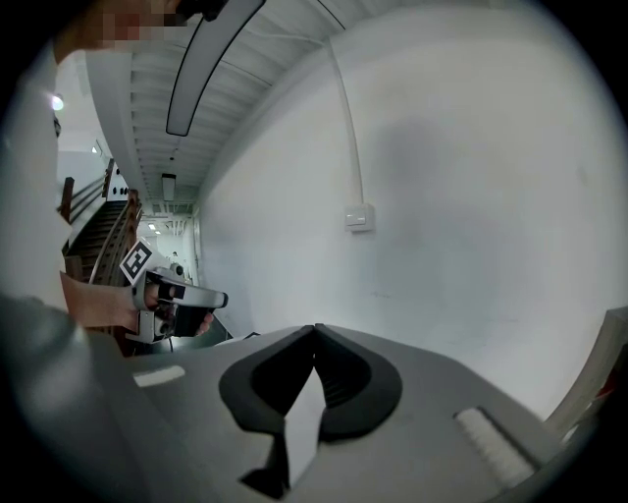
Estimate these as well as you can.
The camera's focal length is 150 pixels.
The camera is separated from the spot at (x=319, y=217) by 24.5 in.
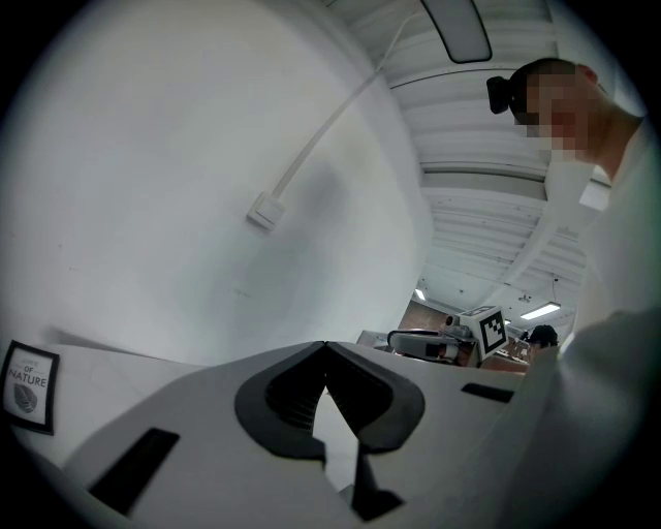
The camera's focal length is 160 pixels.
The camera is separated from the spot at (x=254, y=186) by 16.0 in.
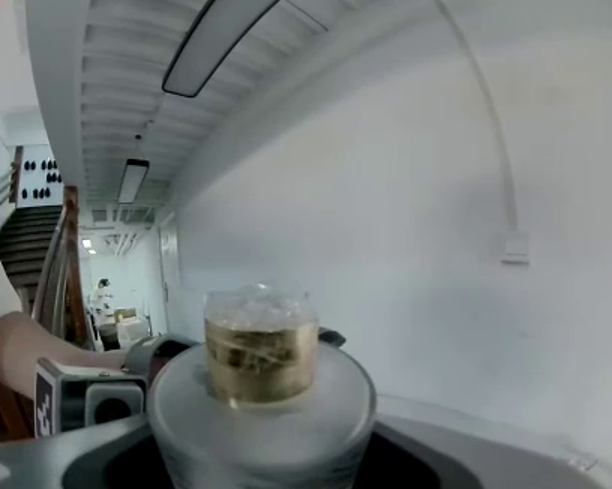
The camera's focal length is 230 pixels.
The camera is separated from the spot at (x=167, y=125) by 70.1 in.
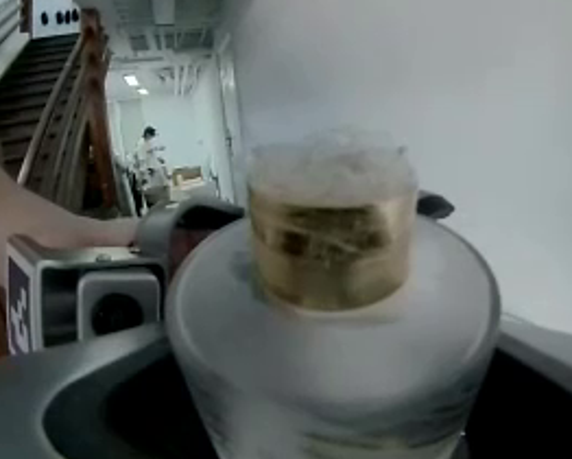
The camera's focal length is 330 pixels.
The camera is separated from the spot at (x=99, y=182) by 109.3 in.
